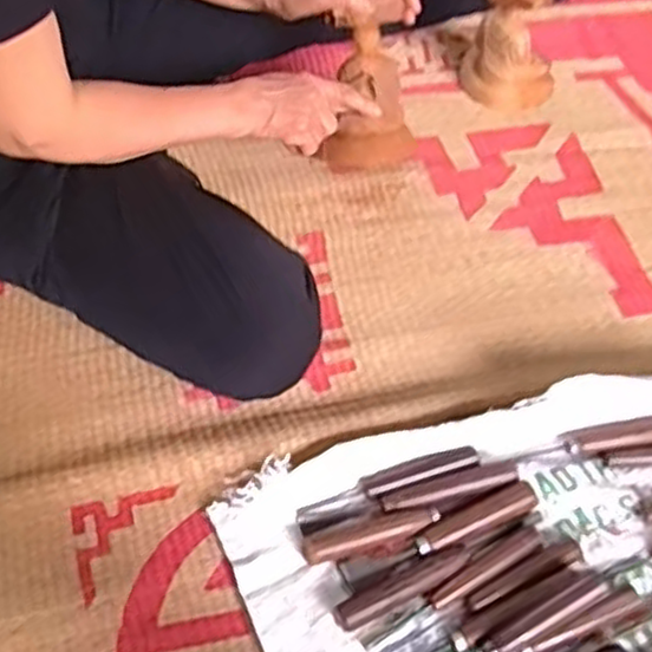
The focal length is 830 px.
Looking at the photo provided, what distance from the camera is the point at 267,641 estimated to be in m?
0.650

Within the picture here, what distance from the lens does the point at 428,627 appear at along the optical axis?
665mm

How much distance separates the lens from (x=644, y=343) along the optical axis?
84.4 centimetres

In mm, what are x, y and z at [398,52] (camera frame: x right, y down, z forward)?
(95, -362, 1090)

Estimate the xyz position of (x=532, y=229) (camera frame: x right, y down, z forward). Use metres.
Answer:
(0.224, -0.107, 0.927)

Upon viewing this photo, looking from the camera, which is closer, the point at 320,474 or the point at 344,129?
the point at 320,474

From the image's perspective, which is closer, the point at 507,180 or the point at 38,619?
the point at 38,619

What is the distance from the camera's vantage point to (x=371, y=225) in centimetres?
91.9

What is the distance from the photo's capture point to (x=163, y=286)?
0.735m

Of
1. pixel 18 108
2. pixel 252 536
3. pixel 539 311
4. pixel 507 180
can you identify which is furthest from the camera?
pixel 507 180

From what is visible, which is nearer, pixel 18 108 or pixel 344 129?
pixel 18 108

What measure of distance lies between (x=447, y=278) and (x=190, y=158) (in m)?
0.330

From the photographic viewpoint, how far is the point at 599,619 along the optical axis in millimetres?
660

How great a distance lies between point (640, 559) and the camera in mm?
708

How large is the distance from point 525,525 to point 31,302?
511mm

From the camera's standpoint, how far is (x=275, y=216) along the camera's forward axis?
3.006 feet

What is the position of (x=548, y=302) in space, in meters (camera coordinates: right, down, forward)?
(0.225, -0.025, 0.866)

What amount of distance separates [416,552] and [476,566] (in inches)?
1.90

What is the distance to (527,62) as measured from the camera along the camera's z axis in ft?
3.322

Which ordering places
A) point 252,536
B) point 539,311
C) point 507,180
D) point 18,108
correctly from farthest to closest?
point 507,180 > point 539,311 > point 252,536 > point 18,108

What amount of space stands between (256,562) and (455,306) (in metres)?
0.333

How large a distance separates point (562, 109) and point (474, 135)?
126 millimetres

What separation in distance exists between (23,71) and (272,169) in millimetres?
395
